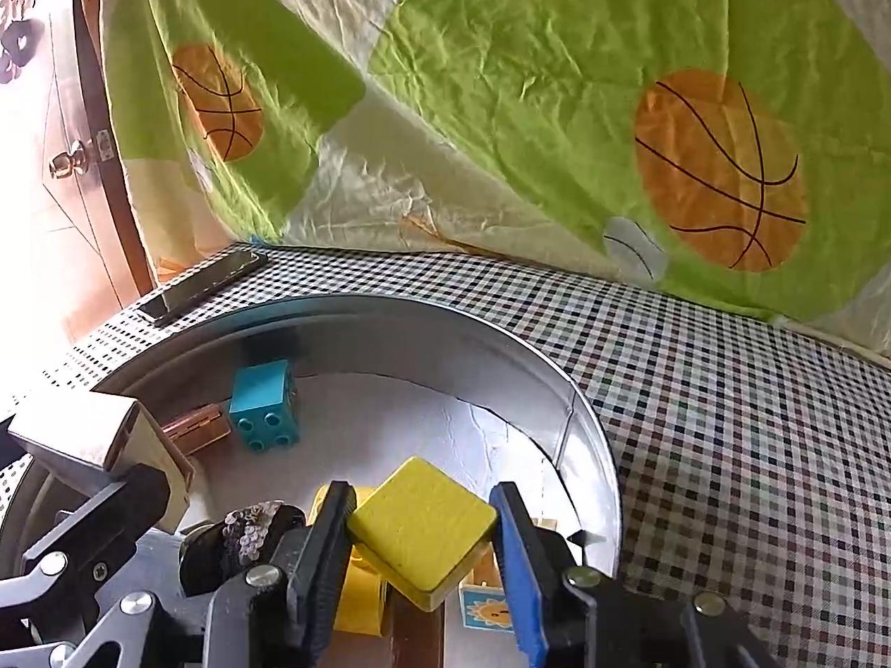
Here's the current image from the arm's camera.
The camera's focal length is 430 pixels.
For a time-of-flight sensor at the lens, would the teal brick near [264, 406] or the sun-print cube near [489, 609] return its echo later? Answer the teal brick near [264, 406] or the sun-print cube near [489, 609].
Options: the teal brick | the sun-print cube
the teal brick

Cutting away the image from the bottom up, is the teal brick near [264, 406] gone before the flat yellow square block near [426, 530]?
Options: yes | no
no

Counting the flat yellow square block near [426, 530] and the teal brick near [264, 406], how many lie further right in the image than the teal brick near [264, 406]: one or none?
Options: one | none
one

